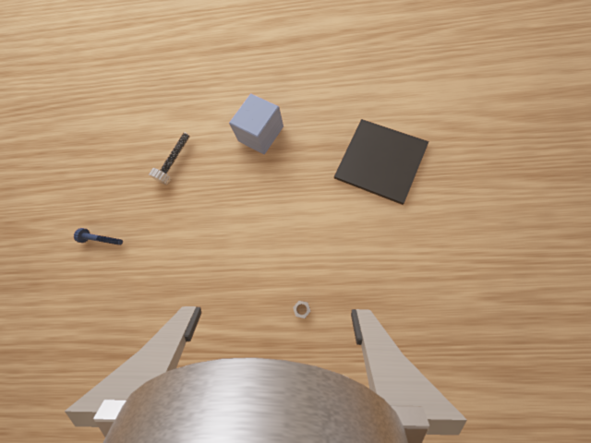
Measured along the approach axis, the fingertips are short of the nut located at x=295, y=309 by 7.8 cm.
Aiming the tool tip at the block located at x=257, y=124 without moving forward requires 2.9 cm to the left and 4.8 cm up.
The along-axis distance from the fingertips to the bolt located at x=170, y=161 works out to 18.2 cm.
For alignment with the bolt located at x=170, y=161, the direction of travel is left.
Aligning the claw with the tile located at x=381, y=161 in the tool frame takes 8.7 cm to the right and 1.7 cm up.
Along the tool axis, the bolt located at x=87, y=235 sits beyond the tool tip by 13.4 cm.
To reach the bolt located at x=87, y=235, the hand has to go left.
